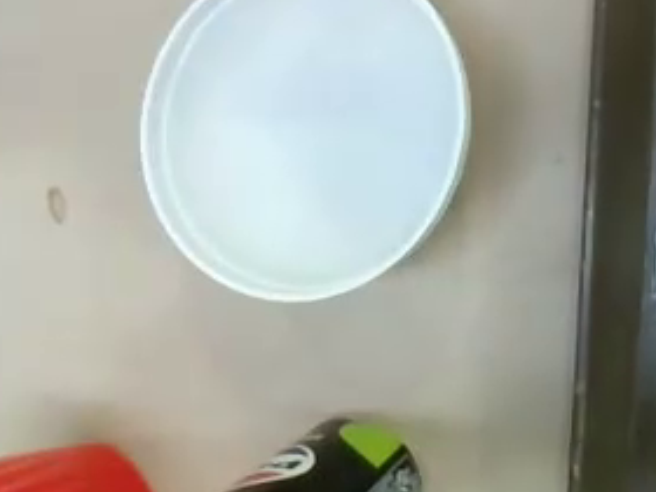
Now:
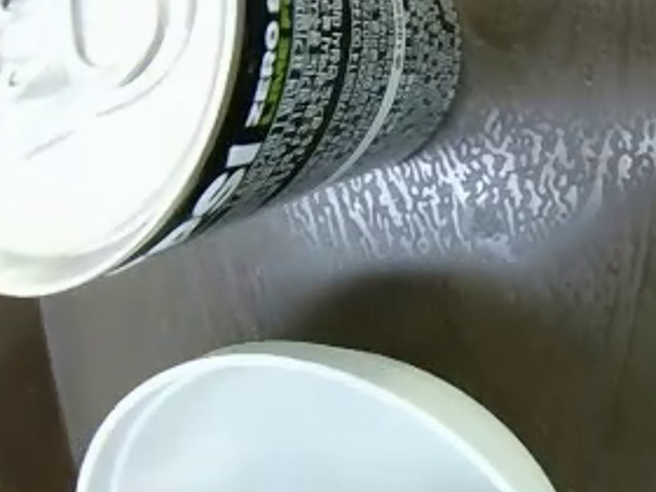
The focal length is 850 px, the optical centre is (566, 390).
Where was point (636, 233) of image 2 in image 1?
out of view
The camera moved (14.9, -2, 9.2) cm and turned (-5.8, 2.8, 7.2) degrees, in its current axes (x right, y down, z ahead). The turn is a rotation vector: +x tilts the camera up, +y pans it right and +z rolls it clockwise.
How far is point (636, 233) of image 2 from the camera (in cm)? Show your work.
Same point in image 1: out of view, so can't triangulate
Estimated depth ≈ 18.6 cm
